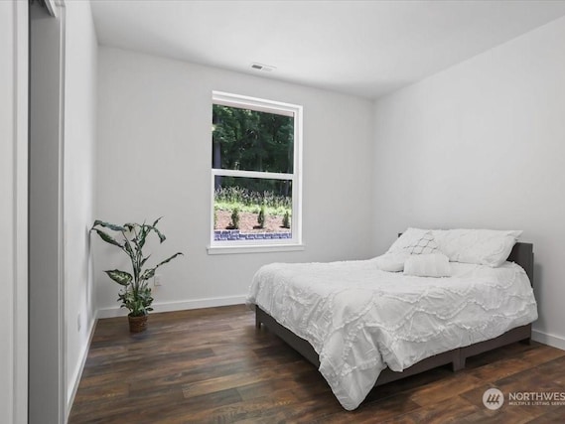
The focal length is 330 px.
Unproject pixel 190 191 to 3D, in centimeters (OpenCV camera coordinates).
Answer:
(-108, -24, 377)

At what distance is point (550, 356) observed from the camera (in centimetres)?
272

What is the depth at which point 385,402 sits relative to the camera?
1991 millimetres

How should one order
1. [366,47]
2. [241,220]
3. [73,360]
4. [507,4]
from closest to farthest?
[73,360] < [507,4] < [366,47] < [241,220]

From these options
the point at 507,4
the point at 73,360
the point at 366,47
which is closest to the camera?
the point at 73,360

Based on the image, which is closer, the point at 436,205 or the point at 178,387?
the point at 178,387

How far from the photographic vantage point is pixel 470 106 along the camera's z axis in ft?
11.9

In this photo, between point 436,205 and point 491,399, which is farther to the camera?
point 436,205

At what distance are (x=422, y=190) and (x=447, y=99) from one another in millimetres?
1085

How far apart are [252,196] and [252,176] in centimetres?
26

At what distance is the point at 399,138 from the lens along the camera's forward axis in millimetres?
4520

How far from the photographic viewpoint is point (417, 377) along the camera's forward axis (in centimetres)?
230

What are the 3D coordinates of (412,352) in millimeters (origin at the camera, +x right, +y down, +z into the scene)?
(825, 891, 2117)

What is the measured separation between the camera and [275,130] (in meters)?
4.43

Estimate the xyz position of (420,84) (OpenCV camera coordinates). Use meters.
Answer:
(1.75, -1.62, 4.24)

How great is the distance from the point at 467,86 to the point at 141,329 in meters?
4.21

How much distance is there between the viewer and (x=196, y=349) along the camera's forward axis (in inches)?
105

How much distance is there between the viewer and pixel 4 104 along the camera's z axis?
0.89 metres

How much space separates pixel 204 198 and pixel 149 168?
0.69m

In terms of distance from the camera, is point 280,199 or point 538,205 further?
point 280,199

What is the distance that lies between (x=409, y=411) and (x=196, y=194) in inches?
115

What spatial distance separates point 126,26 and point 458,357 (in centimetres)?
396

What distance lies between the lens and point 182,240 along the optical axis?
3716 mm
